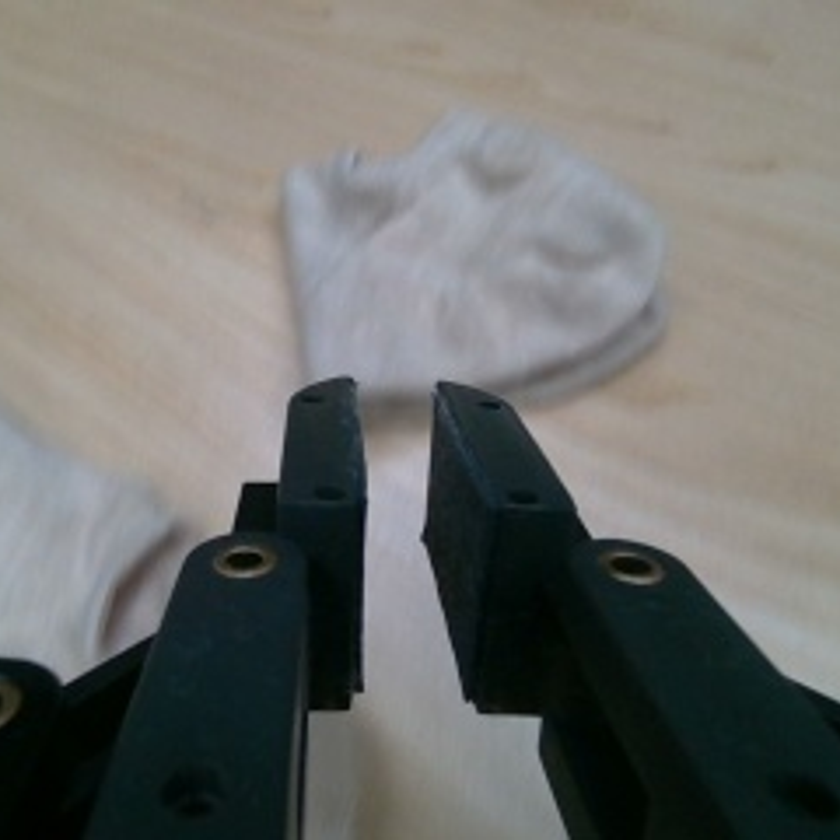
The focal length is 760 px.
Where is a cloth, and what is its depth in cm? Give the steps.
Position in the image: (474, 250)
Opposite edges: (292, 261), (663, 251)
Size in pixels = √((663 - 292)² + (261 - 251)²) = 371 px
Physical size ≈ 8.8 cm
Depth = focal length × physical size / size in pixels = 760 × 8.8 / 371 = 18.0 cm
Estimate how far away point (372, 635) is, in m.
0.14
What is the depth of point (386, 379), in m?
0.16
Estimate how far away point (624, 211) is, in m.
0.17
